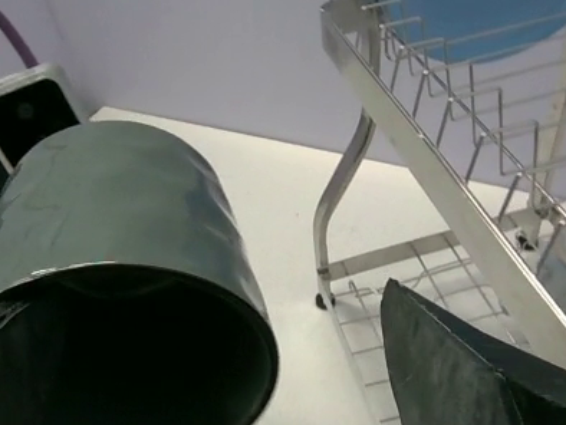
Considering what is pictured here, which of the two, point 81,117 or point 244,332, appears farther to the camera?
point 81,117

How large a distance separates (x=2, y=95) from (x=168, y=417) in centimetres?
17.0

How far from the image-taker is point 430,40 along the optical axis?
1.362ft

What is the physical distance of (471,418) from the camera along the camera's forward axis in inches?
3.61

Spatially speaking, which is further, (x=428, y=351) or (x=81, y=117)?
(x=81, y=117)

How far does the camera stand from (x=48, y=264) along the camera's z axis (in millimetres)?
123

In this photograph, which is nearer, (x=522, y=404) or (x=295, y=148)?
(x=522, y=404)

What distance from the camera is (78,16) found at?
95.8 centimetres

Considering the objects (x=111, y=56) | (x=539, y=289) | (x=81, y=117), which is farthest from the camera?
(x=111, y=56)

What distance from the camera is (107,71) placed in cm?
101.8

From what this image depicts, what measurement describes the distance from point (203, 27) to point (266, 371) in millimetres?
781

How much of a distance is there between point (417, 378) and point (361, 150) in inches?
16.75

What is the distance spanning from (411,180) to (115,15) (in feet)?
1.785

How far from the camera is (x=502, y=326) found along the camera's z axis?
59.0 centimetres

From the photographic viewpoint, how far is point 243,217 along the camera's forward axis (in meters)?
0.808

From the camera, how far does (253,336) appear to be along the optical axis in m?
0.157

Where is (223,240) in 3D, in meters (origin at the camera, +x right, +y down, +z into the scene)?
(-0.017, 0.008, 0.156)

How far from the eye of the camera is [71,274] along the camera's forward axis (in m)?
0.123

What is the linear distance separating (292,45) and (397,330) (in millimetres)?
721

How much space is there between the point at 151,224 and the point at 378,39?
1.124 feet

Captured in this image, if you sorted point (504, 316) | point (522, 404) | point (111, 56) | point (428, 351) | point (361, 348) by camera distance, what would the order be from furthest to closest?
point (111, 56) → point (361, 348) → point (504, 316) → point (428, 351) → point (522, 404)

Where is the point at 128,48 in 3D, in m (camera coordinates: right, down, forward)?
(-0.265, -0.281, 0.954)

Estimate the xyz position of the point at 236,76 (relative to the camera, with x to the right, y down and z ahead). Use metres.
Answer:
(-0.075, -0.213, 0.891)
